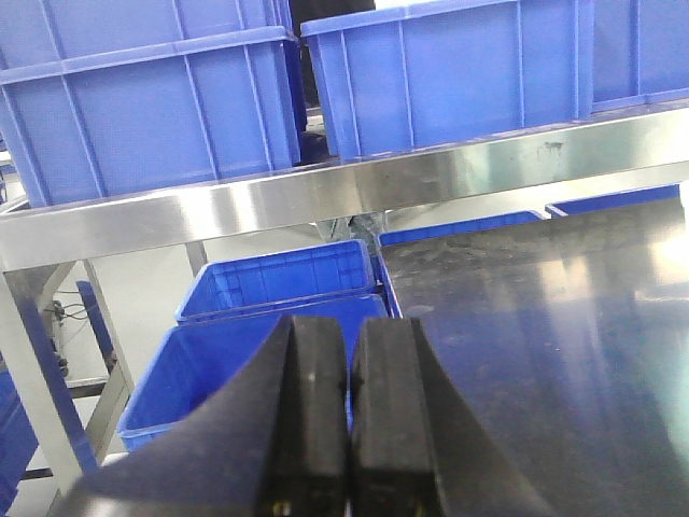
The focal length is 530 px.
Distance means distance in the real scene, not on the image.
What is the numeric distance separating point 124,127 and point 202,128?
8.8 cm

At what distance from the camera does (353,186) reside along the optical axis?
59.8cm

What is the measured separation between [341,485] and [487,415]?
0.914ft

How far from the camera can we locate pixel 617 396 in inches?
12.94

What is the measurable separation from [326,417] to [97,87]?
591 millimetres

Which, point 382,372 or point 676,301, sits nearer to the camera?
point 382,372

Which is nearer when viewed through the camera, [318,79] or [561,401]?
[561,401]

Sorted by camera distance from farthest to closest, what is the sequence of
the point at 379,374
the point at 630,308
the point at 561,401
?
1. the point at 630,308
2. the point at 561,401
3. the point at 379,374

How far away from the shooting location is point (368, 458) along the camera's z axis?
7.8 centimetres

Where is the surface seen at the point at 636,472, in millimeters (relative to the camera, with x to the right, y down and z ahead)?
(156, 122, 274)

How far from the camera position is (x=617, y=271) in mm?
480

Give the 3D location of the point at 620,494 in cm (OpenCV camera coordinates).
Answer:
(14.2, 12.8, 26.3)

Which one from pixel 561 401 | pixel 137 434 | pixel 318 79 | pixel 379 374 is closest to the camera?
pixel 379 374

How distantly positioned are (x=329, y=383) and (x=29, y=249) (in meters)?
0.603

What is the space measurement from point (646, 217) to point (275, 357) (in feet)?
1.981

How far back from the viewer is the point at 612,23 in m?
0.712

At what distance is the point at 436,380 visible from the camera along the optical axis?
9.6 centimetres

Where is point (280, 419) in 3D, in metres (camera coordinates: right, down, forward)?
(-0.008, 0.029, 0.082)

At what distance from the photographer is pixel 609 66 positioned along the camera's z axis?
0.729m

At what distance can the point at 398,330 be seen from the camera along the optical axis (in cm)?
11.1

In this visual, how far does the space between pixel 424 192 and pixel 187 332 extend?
63.5 centimetres

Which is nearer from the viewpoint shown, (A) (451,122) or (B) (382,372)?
(B) (382,372)

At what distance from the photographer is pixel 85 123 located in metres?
0.600
